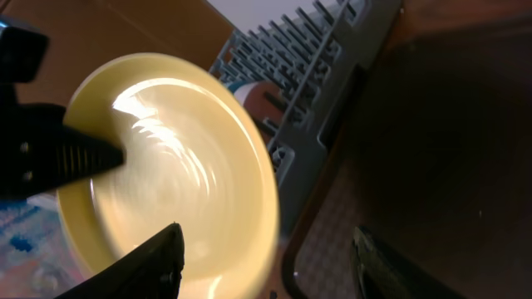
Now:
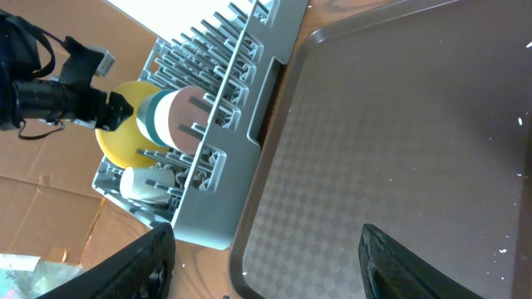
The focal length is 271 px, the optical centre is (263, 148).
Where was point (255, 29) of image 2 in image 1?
[340, 31]
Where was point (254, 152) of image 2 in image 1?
[321, 156]
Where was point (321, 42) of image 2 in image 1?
[410, 52]
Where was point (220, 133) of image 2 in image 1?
[292, 132]
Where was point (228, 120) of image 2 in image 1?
[300, 120]
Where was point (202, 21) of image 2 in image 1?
[283, 16]
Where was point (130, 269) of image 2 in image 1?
on the gripper
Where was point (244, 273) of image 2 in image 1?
[295, 273]
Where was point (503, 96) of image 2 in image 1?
out of view
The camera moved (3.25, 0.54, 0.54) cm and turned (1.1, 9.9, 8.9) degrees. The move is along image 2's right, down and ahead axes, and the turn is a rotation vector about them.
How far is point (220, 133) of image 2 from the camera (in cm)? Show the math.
Match in image 1: (292, 132)
Lens distortion: small
Without the rotation = (292, 132) rotated by (-1.1, -9.9, -8.9) degrees = (243, 137)
Shift in x = 243 - 220 = 23 px
Pixels from centre = 243 - 263 = -20 px
Depth = (focal length × move right - pixels from centre × move ahead) / shift = (271 × 3.25 - (-20) × 0.54) / 23 = (880.75 - (-10.8)) / 23 = 891.55 / 23 = 38.8 cm
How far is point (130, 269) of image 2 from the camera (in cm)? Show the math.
Match in image 1: it moves with the camera, so can't triangulate
Depth ≈ 6.8 cm
